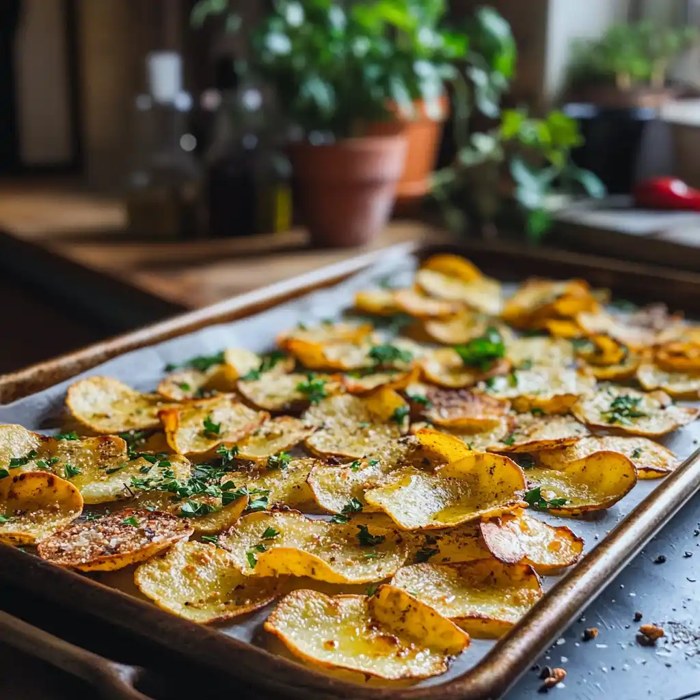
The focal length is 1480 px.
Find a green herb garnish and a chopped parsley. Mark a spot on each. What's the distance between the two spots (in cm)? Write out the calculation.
Green herb garnish: at (482, 350), depth ~ 66.2 cm
Chopped parsley: at (199, 362), depth ~ 65.4 cm
Difference across the image ~ 12.6 cm
Depth difference = 66.2 - 65.4 = 0.8 cm
Distance = sqrt(difference across the image**2 + depth difference**2) = sqrt(12.6**2 + 0.8**2) = 12.6 cm
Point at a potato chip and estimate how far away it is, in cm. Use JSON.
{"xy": [367, 634], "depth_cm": 48.4}
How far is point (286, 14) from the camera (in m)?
0.841
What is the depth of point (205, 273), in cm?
81.2
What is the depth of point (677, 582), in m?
0.520
